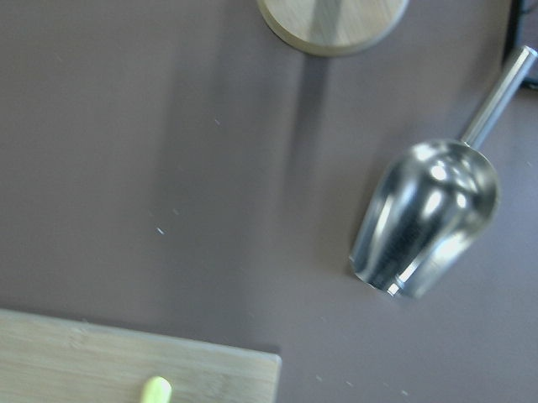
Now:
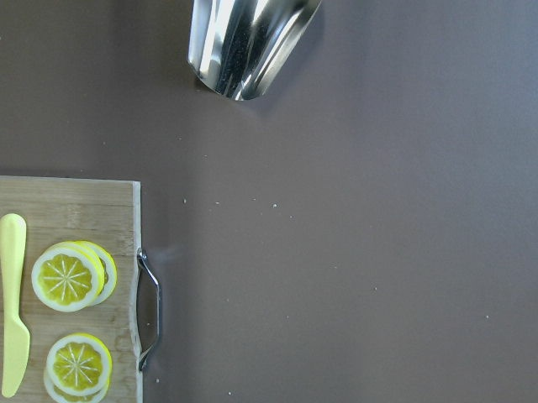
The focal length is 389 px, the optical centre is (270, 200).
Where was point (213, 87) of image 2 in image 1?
[363, 279]
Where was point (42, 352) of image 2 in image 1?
out of view
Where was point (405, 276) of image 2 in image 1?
out of view
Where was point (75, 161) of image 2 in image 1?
[220, 327]
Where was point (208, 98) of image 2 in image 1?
[354, 285]
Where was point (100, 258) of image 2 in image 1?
out of view
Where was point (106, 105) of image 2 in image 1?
[259, 279]
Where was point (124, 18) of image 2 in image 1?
[288, 206]
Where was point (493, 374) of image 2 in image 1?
out of view
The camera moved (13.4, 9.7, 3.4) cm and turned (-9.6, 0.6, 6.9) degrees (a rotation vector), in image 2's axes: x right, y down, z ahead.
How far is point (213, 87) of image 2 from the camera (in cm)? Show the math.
In image 1: (363, 279)
Lens distortion: small
Corrected for the turn = (363, 279) rotated by (9.6, -0.6, -6.9) degrees = (362, 202)
Parallax in x = 362 − 213 = 149 px
Pixels from centre = 362 − 270 = 92 px
Depth = (focal length × move right − pixels from centre × move ahead) ÷ parallax = (389 × 13.4 − 92 × 3.4) ÷ 149 = (5212.6 − 312.8) ÷ 149 = 4899.8 ÷ 149 = 32.9 cm
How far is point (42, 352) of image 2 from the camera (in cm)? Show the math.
In image 1: out of view, so can't triangulate
Depth by eye ≈ 35.0 cm
